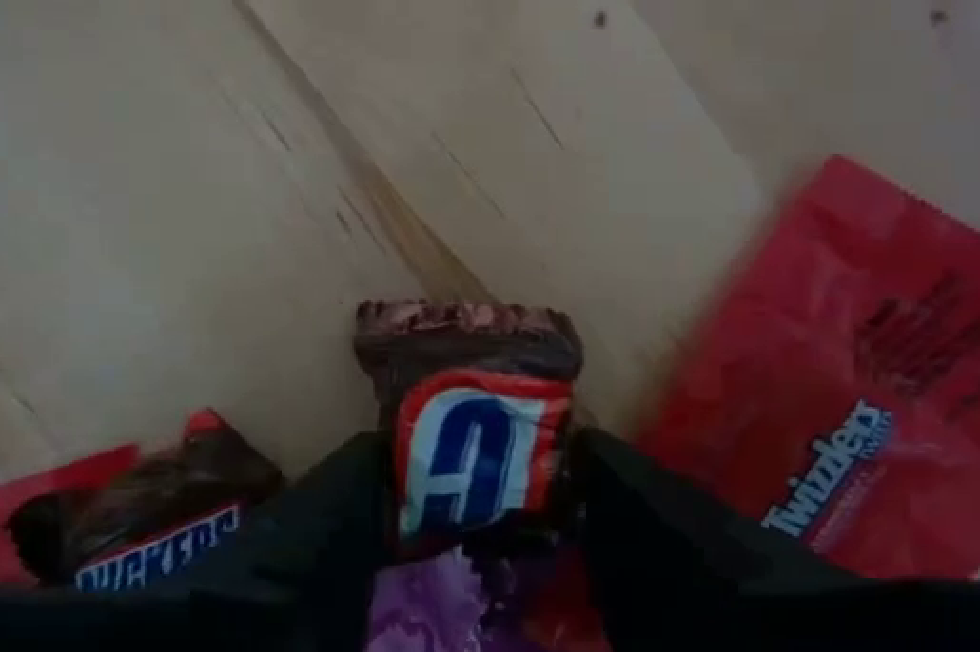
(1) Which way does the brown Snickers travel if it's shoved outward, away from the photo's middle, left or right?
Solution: left
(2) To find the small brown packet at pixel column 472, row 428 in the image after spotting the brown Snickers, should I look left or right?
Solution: right
